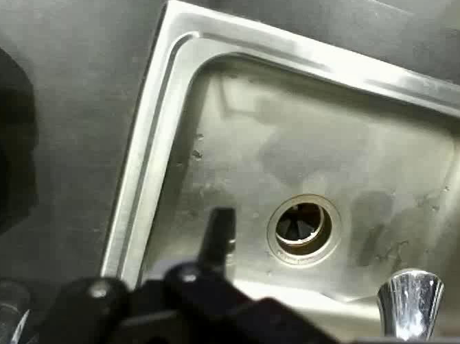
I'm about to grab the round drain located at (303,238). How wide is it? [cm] 10.5cm
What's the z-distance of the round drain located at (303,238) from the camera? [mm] 786mm
